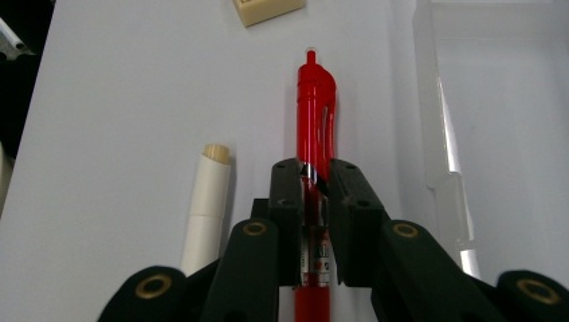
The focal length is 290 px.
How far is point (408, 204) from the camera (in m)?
0.113
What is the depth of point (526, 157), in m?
0.116
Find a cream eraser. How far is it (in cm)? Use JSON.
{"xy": [251, 16], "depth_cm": 14.1}
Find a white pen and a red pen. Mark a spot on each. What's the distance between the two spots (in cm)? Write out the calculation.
White pen: at (214, 168), depth ≈ 11.0 cm
Red pen: at (317, 83), depth ≈ 10.0 cm
Gap across the image ≈ 4.8 cm
Depth gap = 11.0 - 10.0 = 1.0 cm
Distance = sqrt(gap across the image^2 + depth gap^2) = sqrt(4.8^2 + 1.0^2) = 4.9 cm
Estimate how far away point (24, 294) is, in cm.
11.1
